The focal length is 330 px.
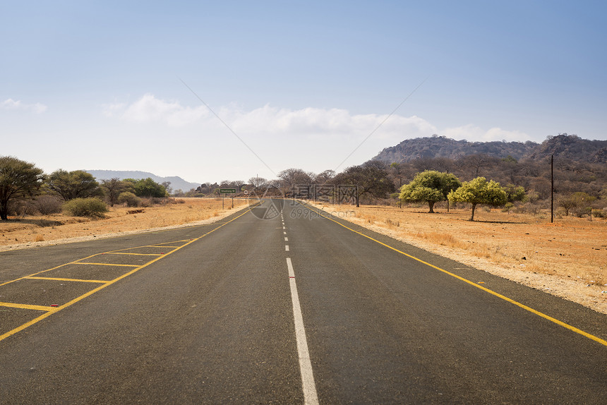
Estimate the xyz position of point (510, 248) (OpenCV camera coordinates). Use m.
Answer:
(10.96, 2.41, 17.25)

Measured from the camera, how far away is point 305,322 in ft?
17.0

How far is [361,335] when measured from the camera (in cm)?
467

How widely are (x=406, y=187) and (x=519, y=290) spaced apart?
47805 mm

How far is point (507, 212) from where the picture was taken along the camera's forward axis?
2098 inches

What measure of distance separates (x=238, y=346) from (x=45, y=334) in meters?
2.91

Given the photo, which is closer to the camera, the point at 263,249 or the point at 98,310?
the point at 98,310

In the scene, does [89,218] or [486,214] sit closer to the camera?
[89,218]

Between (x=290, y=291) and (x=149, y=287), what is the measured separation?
323 cm

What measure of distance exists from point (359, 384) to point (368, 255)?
876 centimetres

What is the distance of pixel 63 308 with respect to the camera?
5887 millimetres

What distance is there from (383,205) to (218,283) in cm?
7234

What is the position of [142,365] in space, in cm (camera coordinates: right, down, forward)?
(-187, 189, 379)

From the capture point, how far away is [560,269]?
440 inches

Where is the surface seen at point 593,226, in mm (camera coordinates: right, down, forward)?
(28501, 2326, 32062)

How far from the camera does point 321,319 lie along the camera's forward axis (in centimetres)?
530

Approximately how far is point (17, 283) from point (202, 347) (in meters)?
6.41

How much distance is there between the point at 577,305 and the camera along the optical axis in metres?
6.33

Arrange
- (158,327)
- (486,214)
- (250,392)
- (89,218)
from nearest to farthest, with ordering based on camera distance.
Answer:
(250,392), (158,327), (89,218), (486,214)

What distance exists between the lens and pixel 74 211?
39.0m

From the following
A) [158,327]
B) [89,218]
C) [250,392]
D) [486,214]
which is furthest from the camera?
[486,214]

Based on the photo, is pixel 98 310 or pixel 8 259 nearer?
pixel 98 310

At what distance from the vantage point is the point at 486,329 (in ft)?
16.4
